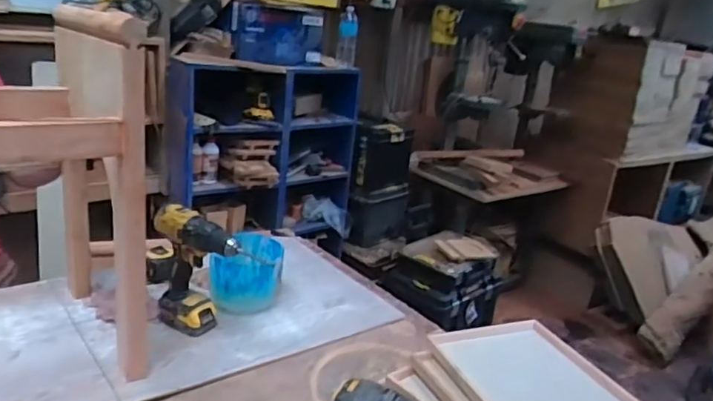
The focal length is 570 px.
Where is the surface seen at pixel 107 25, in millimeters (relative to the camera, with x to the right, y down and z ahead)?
(-349, -246, 802)

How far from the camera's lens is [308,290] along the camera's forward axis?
131.4 cm

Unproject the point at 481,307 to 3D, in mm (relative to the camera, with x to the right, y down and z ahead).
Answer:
(607, 522, 2799)

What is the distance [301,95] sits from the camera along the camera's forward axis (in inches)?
102.68

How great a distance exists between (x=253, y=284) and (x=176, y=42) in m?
1.28

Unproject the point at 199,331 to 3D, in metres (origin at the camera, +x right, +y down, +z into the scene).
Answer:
(-0.295, 0.247, 1.077)

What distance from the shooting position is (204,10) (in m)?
2.09

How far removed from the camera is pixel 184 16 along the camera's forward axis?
2.08 meters

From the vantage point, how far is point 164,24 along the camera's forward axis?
6.779 feet

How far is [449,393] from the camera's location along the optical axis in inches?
35.77

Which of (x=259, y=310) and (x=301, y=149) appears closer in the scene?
(x=259, y=310)

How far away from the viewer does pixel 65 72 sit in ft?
3.36

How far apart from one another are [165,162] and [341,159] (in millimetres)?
837

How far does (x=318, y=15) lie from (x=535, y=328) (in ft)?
5.63

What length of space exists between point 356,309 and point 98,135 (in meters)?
0.65

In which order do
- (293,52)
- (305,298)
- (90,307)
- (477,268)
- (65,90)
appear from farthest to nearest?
(477,268) > (293,52) > (305,298) > (90,307) > (65,90)

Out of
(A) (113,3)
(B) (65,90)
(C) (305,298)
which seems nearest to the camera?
(B) (65,90)

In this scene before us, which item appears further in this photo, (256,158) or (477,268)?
(477,268)

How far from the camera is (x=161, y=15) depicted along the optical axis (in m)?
2.06

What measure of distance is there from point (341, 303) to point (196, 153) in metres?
1.18

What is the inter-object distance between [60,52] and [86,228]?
0.34m

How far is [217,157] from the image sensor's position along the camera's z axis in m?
2.27

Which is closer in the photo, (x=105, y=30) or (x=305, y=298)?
(x=105, y=30)
